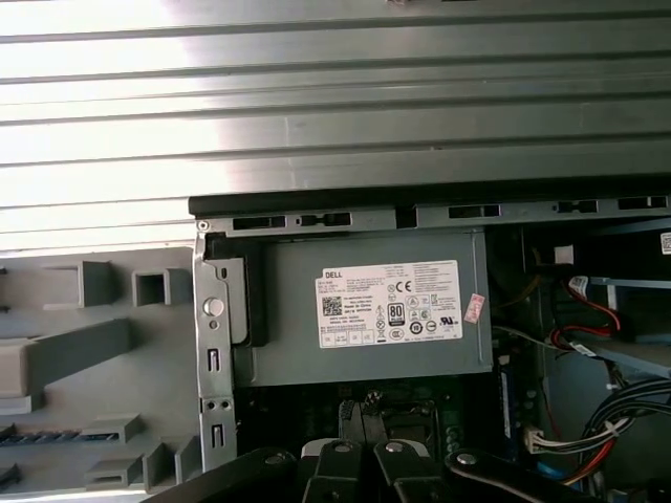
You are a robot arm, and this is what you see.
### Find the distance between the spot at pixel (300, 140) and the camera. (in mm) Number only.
385

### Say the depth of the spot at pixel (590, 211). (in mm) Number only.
218

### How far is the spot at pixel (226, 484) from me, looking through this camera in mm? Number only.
86

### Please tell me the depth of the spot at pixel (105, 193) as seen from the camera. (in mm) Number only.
381

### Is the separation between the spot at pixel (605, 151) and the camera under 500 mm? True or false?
True

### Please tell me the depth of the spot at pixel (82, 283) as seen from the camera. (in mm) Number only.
333

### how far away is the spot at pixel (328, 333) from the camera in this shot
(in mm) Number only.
222

